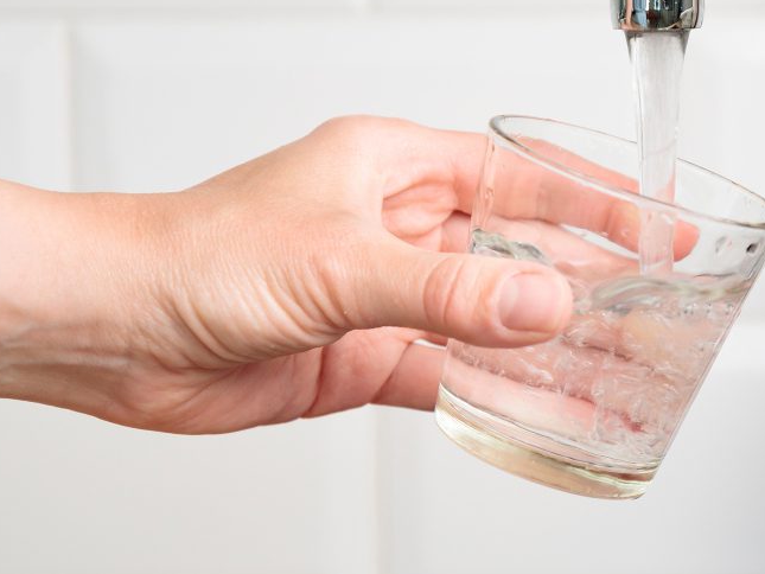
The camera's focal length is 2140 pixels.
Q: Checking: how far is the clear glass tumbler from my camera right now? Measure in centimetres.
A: about 54.9 centimeters
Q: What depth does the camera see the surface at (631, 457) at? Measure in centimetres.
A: about 56.6 centimeters
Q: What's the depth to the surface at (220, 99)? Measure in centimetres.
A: about 78.5 centimeters
